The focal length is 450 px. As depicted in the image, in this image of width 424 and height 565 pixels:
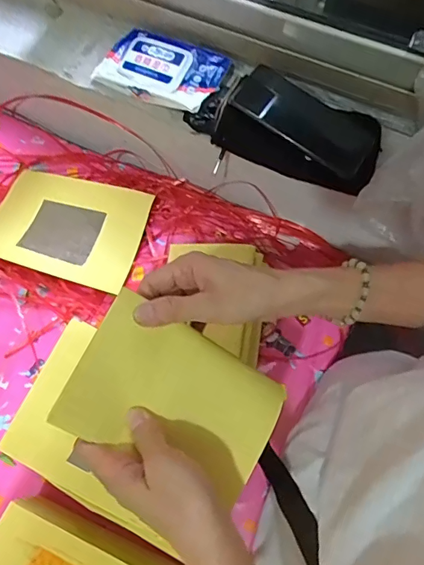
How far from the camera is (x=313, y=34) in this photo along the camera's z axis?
507 millimetres

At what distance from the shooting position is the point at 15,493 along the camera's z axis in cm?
55.0

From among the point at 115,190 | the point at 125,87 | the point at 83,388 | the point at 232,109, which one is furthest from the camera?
the point at 115,190

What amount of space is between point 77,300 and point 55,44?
367mm

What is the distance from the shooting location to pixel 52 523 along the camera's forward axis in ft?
1.525

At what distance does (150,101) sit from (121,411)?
0.407 m

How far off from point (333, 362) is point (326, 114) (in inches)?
12.35

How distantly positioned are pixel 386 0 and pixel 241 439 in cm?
48.9

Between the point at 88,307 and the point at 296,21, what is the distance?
0.436 m

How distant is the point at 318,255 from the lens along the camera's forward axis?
64.0 centimetres

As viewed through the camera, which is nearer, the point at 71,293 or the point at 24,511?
the point at 24,511

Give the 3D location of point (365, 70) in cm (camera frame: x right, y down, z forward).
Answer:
(17.3, -23.8, 50.6)

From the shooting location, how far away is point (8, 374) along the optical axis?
0.609 meters

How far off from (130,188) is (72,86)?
0.159 metres

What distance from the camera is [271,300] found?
0.344 metres

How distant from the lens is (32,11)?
66.6 centimetres

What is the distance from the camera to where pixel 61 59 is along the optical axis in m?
0.632

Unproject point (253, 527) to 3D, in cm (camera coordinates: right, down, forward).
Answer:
(4.9, 29.1, 53.5)

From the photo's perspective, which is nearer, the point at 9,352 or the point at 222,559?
the point at 222,559

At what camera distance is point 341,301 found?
362 mm

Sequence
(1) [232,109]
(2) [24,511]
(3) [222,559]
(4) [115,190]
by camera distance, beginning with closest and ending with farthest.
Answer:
(3) [222,559]
(2) [24,511]
(1) [232,109]
(4) [115,190]

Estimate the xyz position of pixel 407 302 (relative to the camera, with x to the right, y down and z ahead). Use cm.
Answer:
(16.1, 1.7, 37.0)

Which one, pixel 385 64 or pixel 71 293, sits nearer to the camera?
pixel 385 64
